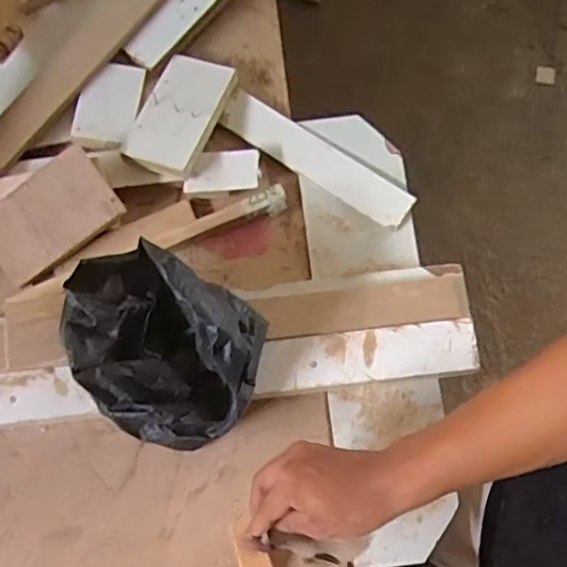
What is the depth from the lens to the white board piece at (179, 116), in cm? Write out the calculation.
Edge pixels: (208, 61), (151, 170)
Physical span parallel to the image plane ~ 13.6 cm
Span in pixels = sqrt((208 - 151)**2 + (170 - 61)**2) = 123 px
Focal length ~ 600 px
Distance = focal length * physical span / span in pixels = 600 * 13.6 / 123 = 66.3 cm
